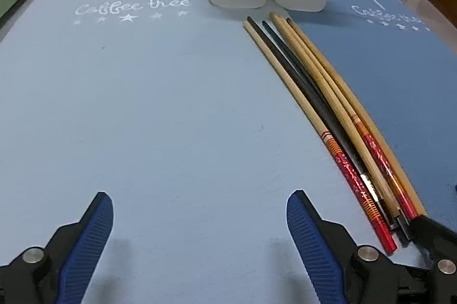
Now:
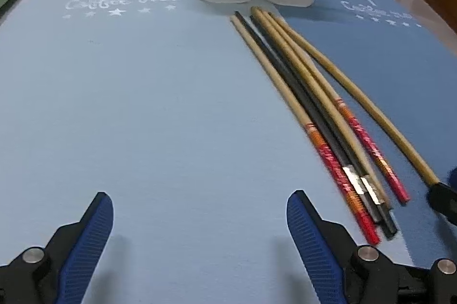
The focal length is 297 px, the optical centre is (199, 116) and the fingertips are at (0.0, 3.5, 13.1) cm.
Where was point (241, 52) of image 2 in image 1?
[252, 58]
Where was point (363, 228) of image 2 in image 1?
[379, 235]
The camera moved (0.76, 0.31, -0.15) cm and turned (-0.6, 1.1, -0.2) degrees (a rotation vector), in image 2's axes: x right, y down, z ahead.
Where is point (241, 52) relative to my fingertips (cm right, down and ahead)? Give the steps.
Same point in image 1: (252, 58)
Lens distortion: small
With the camera's turn undone = (252, 58) rotated by (0.6, -1.1, 0.2) degrees = (246, 55)
Parallax in x = 246 - 241 = 5 px, too small to triangulate
Depth by eye ≈ 24.2 cm
Right of the camera = (x - centre x) · depth / focal length = (241 - 199) · 24.2 / 297 = 3.4 cm
Down from the camera = (y - centre y) · depth / focal length = (52 - 116) · 24.2 / 297 = -5.2 cm
Offset = (right, down, depth) - fingertips = (3.4, -5.2, 24.2) - (0.0, 3.5, 13.1) = (3.4, -8.7, 11.1) cm
Is that point where the fingertips would close? no
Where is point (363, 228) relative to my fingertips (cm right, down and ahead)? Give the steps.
Same point in image 1: (379, 235)
Lens distortion: too large to triangulate
Depth by eye ≈ 13.5 cm
Right of the camera ≈ 8.9 cm
Down from the camera ≈ 6.1 cm
Offset = (right, down, depth) - fingertips = (8.9, 6.1, 13.5) - (0.0, 3.5, 13.1) = (8.9, 2.6, 0.4) cm
Is that point where the fingertips would close? no
